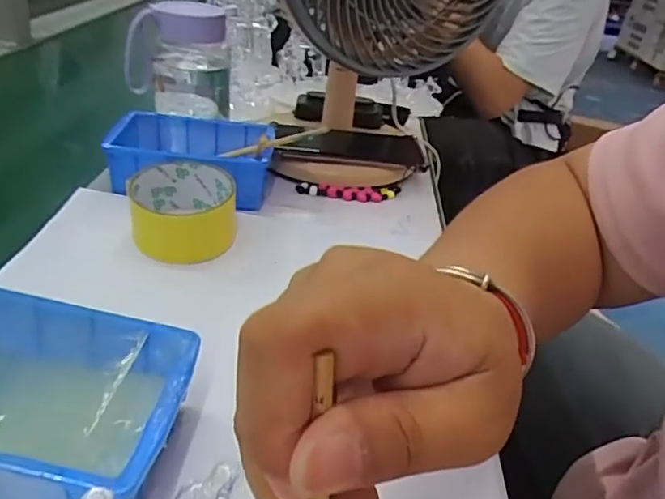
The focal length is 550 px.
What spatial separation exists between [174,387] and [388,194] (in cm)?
36.1

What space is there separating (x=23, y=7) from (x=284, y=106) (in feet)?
1.643

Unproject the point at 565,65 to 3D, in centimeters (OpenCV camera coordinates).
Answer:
(43.9, -34.7, 104.0)

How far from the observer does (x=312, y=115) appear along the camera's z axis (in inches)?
26.84

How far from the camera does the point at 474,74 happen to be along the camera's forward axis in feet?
3.361

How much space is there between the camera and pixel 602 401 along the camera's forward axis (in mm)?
473

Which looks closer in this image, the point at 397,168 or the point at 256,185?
the point at 256,185

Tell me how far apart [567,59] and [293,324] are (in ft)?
3.565

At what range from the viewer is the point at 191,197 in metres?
0.485

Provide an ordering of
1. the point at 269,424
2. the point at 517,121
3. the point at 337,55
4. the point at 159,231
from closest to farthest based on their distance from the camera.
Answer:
the point at 269,424
the point at 159,231
the point at 337,55
the point at 517,121

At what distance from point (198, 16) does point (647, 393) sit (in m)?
0.532

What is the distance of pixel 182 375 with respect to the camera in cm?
26.3

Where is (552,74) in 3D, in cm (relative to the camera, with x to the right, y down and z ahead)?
(41.4, -33.0, 103.9)

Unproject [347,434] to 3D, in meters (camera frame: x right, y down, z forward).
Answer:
(0.003, 0.040, 0.121)

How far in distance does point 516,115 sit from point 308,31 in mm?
848

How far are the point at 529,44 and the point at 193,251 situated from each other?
2.607 feet

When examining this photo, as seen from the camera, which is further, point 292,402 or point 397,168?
point 397,168

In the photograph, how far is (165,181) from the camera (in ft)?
1.544

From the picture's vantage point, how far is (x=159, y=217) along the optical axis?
0.409 m

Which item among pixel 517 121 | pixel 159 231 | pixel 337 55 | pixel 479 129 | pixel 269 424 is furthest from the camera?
pixel 517 121

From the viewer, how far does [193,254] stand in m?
0.434

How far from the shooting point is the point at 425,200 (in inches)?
22.35

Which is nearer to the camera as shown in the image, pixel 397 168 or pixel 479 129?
pixel 397 168
